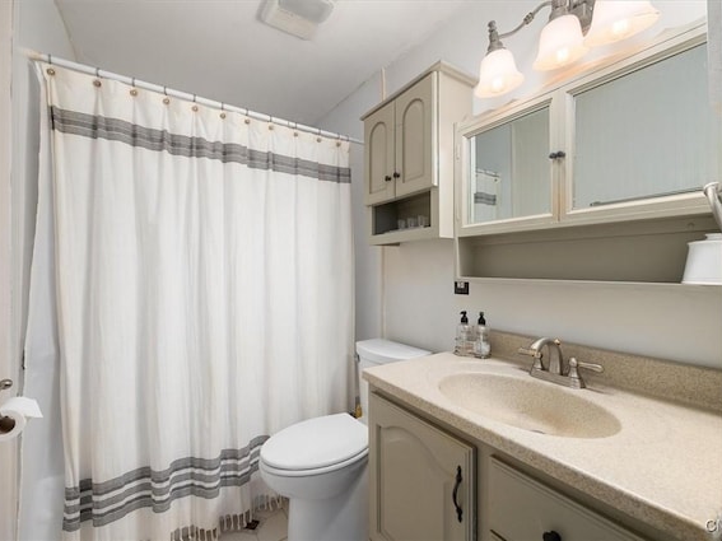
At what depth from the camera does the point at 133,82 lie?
128 cm

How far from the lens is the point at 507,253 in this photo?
1249 millimetres

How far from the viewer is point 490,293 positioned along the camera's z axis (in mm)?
1318

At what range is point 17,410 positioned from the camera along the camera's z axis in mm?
694

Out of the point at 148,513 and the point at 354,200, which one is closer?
the point at 148,513

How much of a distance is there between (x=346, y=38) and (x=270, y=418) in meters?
2.01

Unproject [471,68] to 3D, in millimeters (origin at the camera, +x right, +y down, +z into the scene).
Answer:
(489, -901, 1394)

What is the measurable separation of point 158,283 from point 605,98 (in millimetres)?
1747

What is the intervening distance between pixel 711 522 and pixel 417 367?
74cm

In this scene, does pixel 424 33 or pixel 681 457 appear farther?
pixel 424 33

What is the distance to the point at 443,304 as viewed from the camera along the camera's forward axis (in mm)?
1508

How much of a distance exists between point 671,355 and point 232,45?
2216 mm

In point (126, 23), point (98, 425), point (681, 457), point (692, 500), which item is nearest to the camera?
point (692, 500)

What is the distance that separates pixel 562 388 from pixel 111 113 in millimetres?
1949

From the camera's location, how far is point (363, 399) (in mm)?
1585

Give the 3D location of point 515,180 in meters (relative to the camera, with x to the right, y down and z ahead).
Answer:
(0.55, -0.33, 1.14)

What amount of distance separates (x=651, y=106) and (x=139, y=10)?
200cm

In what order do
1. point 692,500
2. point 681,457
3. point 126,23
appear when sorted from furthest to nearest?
point 126,23 → point 681,457 → point 692,500

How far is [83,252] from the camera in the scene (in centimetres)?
119

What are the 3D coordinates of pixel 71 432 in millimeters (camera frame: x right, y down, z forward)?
(-1121, 626, 1148)

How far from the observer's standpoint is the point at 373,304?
1923mm

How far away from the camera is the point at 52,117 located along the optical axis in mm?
1137

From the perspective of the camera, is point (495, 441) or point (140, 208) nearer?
point (495, 441)
